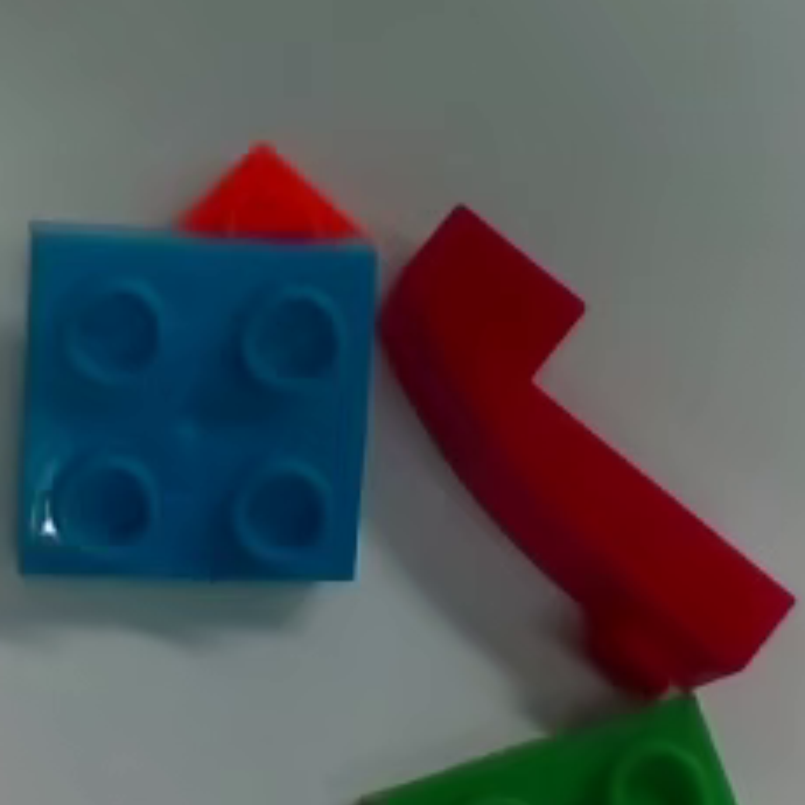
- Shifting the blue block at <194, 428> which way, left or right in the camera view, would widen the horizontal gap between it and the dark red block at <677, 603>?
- Left
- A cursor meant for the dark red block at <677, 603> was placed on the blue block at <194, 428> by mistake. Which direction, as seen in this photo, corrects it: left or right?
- Right
